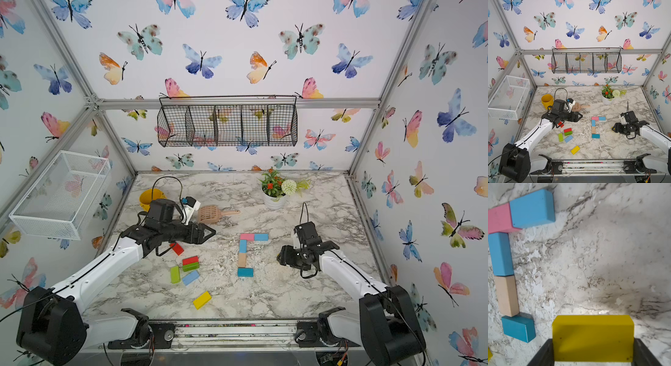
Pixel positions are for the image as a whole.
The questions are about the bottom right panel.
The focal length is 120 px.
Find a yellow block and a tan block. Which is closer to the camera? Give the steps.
Yellow block: pixel (592, 329), depth ≈ 8.5 cm
Tan block: pixel (506, 295), depth ≈ 18.3 cm
Compare the depths: 8.5 < 18.3
Closer: yellow block
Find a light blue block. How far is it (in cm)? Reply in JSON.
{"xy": [532, 208], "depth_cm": 13.4}
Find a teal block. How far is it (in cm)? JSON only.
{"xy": [518, 328], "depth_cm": 18.3}
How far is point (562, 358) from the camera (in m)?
0.089
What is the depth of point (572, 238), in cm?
13.6
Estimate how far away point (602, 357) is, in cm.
8.7
